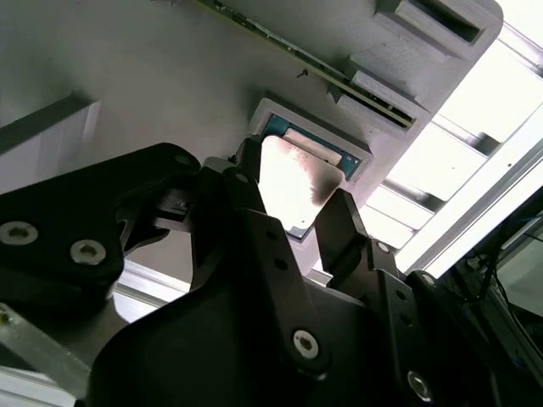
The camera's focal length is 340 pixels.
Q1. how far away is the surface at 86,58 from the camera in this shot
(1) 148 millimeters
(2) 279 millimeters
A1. 1

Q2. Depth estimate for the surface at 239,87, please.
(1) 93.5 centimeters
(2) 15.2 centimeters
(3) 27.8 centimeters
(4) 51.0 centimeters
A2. 2

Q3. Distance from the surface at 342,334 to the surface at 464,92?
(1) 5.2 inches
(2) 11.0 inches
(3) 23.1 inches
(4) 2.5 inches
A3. 1

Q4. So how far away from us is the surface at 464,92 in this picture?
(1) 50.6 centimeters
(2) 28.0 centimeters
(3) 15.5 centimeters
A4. 3

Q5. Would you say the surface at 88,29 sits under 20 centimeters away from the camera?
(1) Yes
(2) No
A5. 1

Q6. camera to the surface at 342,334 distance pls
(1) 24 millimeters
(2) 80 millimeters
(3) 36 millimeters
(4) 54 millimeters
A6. 2

